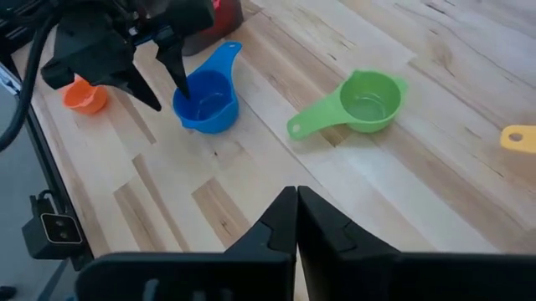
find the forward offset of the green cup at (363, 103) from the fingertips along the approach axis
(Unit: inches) about 9.8 inches
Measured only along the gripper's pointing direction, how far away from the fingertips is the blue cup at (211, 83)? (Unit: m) about 0.287 metres
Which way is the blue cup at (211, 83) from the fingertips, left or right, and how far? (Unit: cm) left by 9.4 centimetres
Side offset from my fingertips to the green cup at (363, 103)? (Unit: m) right by 0.107 metres
